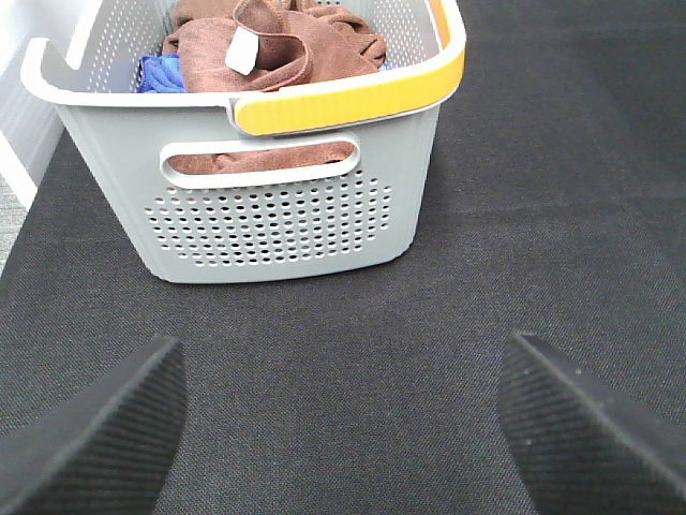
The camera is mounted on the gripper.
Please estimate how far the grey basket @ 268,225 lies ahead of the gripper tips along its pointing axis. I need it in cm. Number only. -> 24.8
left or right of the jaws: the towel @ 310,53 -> left
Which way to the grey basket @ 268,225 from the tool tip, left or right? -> left
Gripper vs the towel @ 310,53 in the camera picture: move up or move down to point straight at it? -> up
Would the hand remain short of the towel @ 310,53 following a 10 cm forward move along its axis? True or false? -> true
